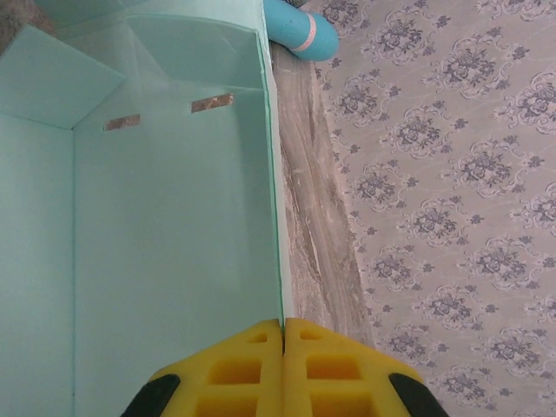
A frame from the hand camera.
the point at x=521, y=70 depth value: 35.5cm.
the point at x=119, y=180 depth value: 15.6cm.
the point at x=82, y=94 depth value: 14.9cm.
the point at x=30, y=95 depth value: 13.5cm.
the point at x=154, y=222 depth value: 15.1cm.
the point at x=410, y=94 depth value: 41.1cm.
